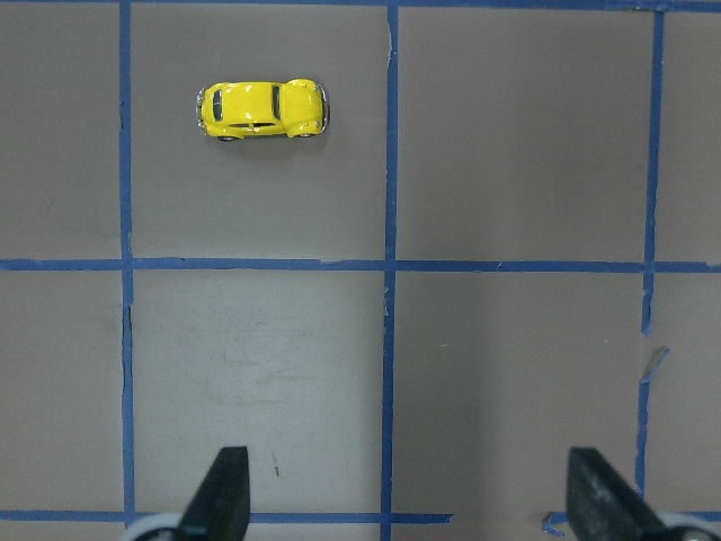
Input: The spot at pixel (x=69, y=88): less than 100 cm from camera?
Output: yes
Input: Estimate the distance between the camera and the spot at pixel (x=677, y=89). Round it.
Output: roughly 48 cm
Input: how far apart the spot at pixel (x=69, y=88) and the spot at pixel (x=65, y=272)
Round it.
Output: roughly 17 cm
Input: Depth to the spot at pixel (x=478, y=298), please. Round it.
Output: roughly 48 cm
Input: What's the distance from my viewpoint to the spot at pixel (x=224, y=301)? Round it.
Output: roughly 48 cm
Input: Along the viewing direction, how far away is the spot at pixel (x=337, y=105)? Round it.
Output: roughly 48 cm
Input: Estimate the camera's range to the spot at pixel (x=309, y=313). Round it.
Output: roughly 48 cm
